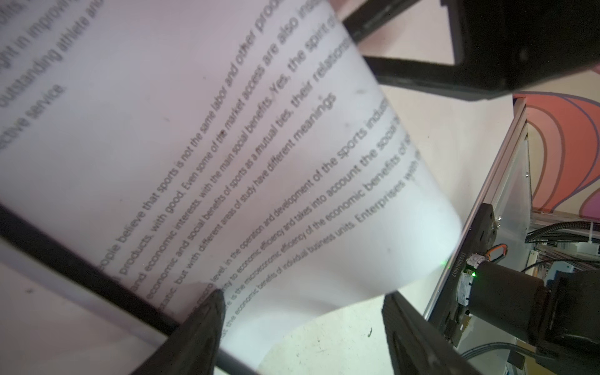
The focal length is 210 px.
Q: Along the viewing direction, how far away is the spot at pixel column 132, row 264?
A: 7.6 centimeters or so.
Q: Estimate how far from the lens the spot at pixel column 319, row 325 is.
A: Estimated at 13.8 centimeters.
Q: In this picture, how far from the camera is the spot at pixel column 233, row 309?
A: It's 10.2 centimeters away.
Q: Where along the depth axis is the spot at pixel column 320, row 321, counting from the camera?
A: That's 13.8 centimeters.
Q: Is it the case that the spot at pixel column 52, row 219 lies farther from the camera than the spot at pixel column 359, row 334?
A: no
